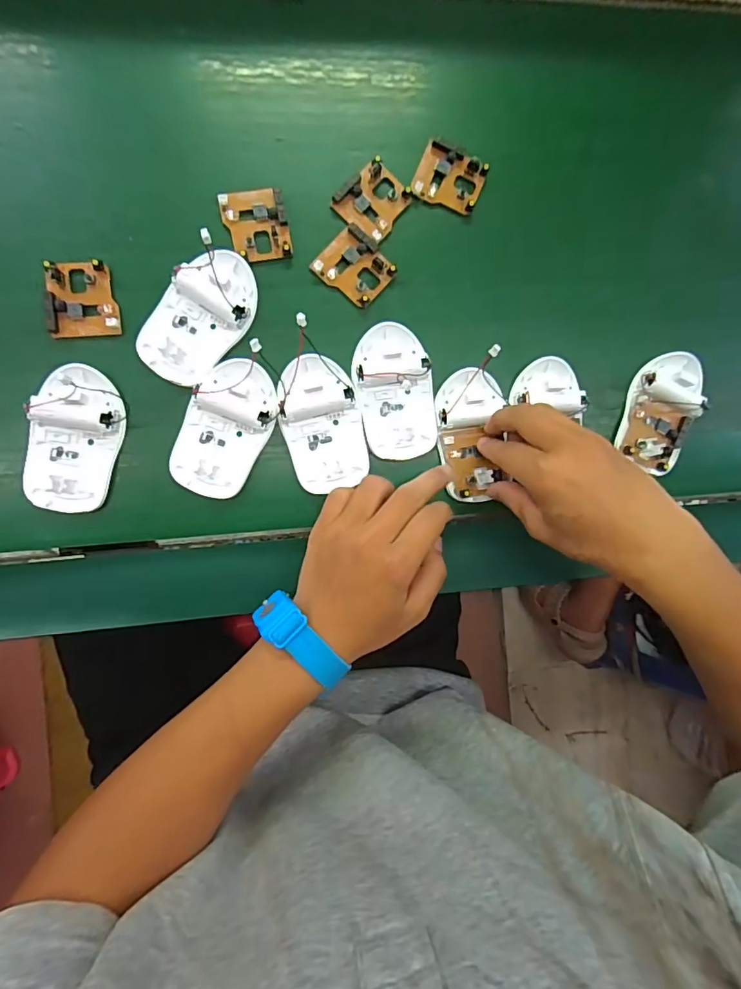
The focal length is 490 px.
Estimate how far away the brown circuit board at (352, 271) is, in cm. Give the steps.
Opposite edges: (328, 243), (382, 292)
Physical size ~ 5.3 cm
Apparent size = sqrt((382 - 328)**2 + (292 - 243)**2) = 73 px
Distance from the camera = focal length * physical size / apparent size = 490 * 5.3 / 73 = 35.6 cm
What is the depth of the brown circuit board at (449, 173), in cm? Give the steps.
Opposite edges: (418, 165), (481, 193)
Physical size ~ 5.1 cm
Apparent size = sqrt((481 - 418)**2 + (193 - 165)**2) = 69 px
Distance from the camera = focal length * physical size / apparent size = 490 * 5.1 / 69 = 36.2 cm
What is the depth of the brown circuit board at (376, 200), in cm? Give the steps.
Opposite edges: (347, 224), (397, 178)
Physical size ~ 4.9 cm
Apparent size = sqrt((397 - 347)**2 + (224 - 178)**2) = 68 px
Distance from the camera = focal length * physical size / apparent size = 490 * 4.9 / 68 = 35.3 cm
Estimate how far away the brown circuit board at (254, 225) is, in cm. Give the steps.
Opposite edges: (247, 190), (262, 262)
Physical size ~ 5.2 cm
Apparent size = sqrt((262 - 247)**2 + (262 - 190)**2) = 74 px
Distance from the camera = focal length * physical size / apparent size = 490 * 5.2 / 74 = 34.4 cm
